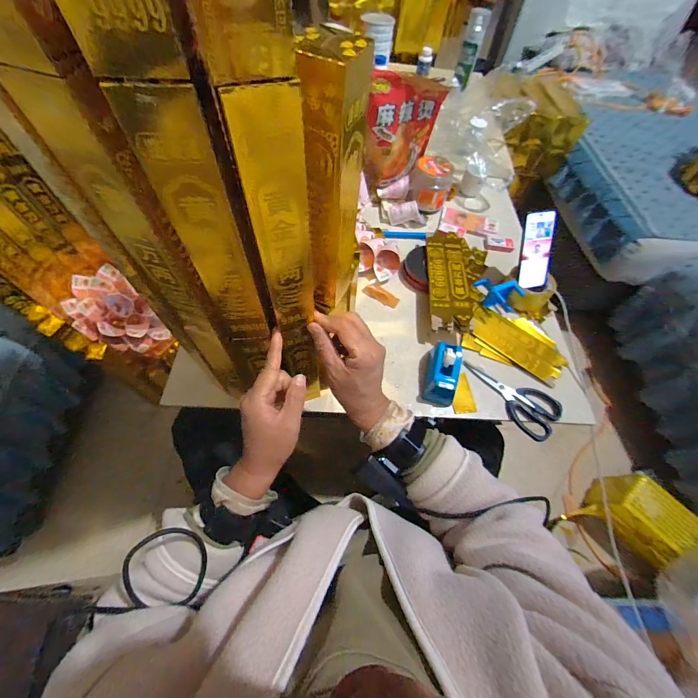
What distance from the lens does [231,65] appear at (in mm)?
148

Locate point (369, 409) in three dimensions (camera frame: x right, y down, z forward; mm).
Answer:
(25, 72, 370)

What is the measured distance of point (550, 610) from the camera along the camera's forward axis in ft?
0.73

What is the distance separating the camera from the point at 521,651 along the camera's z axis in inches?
7.10

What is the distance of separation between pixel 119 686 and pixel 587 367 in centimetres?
148.8

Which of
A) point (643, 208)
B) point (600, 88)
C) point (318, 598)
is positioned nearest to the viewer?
point (318, 598)

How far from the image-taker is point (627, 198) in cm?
108.1

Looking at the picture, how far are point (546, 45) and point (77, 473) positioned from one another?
2.72 m

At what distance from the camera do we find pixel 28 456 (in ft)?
2.46

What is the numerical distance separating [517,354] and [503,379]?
5.6 cm

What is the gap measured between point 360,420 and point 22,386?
86.2cm

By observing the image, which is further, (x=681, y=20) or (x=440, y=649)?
(x=681, y=20)

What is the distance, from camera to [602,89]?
1.35 m

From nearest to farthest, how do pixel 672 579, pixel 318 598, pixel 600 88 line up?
1. pixel 318 598
2. pixel 672 579
3. pixel 600 88

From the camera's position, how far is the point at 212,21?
135 millimetres

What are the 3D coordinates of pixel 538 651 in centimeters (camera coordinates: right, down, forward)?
(11.4, 18.2, 18.7)

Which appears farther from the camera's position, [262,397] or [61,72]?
[262,397]

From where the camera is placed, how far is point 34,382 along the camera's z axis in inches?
30.02

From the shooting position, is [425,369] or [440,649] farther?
[425,369]

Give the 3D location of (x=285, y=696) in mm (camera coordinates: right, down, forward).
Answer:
(-36, 200, 178)

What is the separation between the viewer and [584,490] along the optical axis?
94.6cm

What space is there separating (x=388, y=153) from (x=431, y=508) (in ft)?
2.60

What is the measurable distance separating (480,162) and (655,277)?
0.86 m
